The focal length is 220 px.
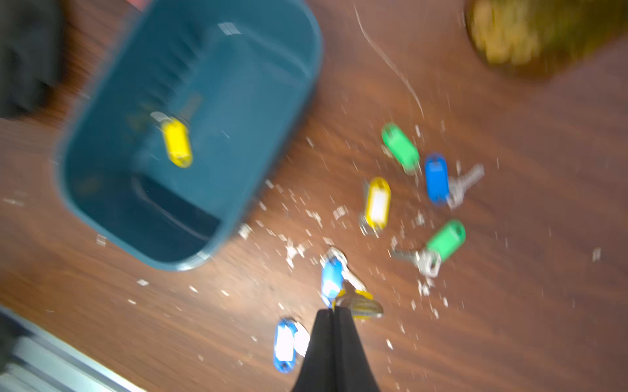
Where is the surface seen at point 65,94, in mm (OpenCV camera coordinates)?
(-328, -122, 277)

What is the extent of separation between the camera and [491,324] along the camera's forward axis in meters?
0.238

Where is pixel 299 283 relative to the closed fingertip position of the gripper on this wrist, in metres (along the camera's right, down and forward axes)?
(-0.029, 0.039, 0.151)

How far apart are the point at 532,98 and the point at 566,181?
0.098 metres

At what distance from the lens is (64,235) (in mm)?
261

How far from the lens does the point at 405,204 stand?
25.2cm

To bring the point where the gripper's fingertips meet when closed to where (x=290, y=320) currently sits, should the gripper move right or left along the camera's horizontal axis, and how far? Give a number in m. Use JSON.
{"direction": "left", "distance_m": 0.039}

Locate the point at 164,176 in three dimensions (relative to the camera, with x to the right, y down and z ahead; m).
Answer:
(-0.191, -0.023, 0.259)

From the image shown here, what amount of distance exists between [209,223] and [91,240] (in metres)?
0.144

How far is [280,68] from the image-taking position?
25.4 centimetres

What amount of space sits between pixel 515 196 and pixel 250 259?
1.013 ft

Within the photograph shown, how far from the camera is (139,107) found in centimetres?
22.1

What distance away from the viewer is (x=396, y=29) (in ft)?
0.898

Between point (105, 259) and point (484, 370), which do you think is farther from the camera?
point (105, 259)

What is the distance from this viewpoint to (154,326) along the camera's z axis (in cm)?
24.7

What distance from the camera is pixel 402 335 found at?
239 millimetres

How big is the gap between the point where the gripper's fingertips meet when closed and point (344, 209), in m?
0.164

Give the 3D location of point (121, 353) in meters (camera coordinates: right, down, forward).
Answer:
(-0.229, 0.163, 0.246)

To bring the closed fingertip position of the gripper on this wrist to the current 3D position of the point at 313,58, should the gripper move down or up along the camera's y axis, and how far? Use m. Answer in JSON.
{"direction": "up", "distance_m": 0.166}

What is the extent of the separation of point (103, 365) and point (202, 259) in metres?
0.203

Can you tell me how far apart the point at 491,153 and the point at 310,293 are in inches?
10.07

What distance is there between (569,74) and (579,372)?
312mm

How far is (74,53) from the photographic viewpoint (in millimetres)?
282
